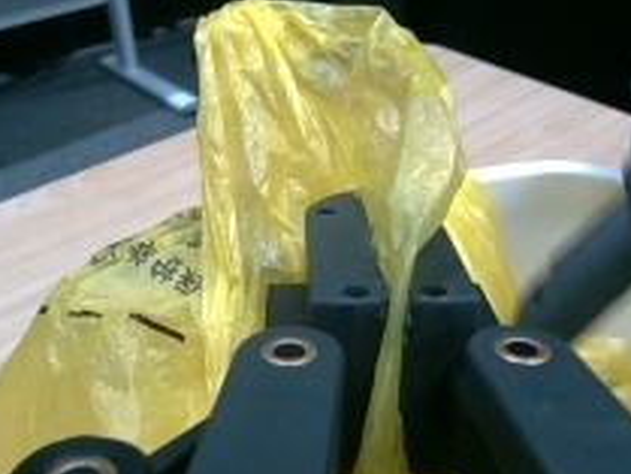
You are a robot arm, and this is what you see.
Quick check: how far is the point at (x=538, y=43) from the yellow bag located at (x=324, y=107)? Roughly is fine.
138 centimeters.

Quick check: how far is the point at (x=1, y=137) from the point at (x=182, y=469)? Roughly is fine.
199 centimeters.

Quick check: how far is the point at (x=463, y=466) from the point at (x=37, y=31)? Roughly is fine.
232 centimeters.

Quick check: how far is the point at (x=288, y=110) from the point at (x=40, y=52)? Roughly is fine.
229 centimeters.

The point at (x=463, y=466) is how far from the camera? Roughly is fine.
8 centimeters.

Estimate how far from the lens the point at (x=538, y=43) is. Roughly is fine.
137 centimeters.

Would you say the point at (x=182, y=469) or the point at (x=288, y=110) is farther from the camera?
The point at (x=288, y=110).

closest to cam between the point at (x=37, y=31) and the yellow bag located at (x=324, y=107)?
The yellow bag located at (x=324, y=107).

